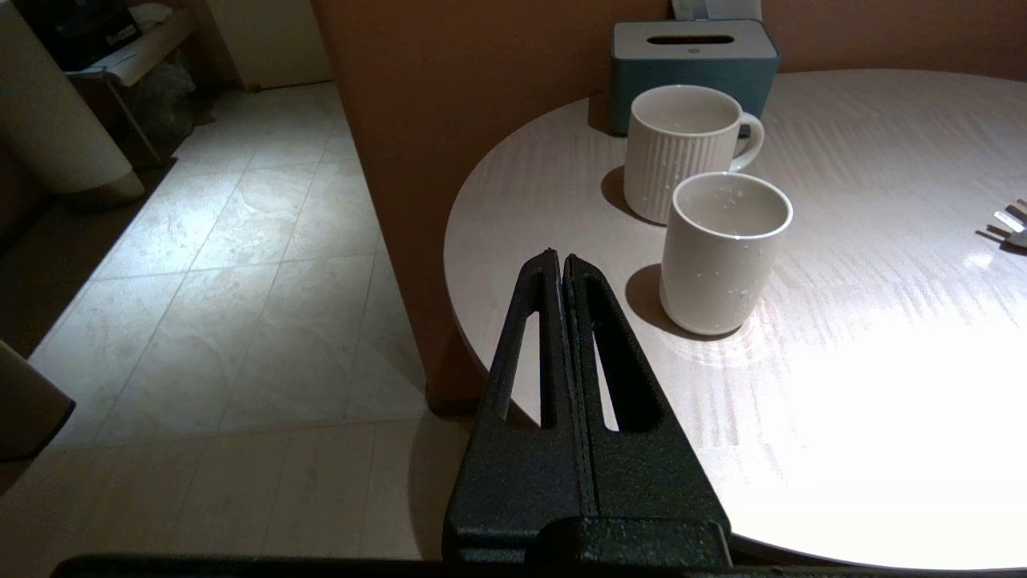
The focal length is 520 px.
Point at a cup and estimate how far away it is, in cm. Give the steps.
Location: (690, 119)
Edges: (624, 179), (734, 100)
Size in the image = √((734 - 624)² + (179 - 100)²) = 135 px
Physical size ≈ 11.9 cm
Depth = focal length × physical size / size in the image = 520 × 11.9 / 135 = 45.8 cm
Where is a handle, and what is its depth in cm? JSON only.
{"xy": [750, 151], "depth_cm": 50.0}
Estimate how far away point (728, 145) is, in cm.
45.2
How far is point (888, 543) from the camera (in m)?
0.283
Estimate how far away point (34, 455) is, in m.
1.216
